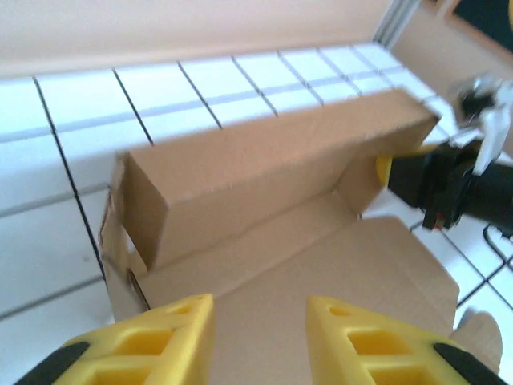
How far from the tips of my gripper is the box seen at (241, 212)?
21.6 cm.
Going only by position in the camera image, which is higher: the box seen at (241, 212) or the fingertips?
The box seen at (241, 212).
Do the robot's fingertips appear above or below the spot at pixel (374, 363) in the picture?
Above.
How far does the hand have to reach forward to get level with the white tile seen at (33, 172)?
24.2 cm.
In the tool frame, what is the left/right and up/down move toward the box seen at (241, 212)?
1.5 cm to the left, 8.1 cm down.
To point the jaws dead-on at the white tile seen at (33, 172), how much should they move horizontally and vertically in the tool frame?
24.1 cm to the left, 5.6 cm down.
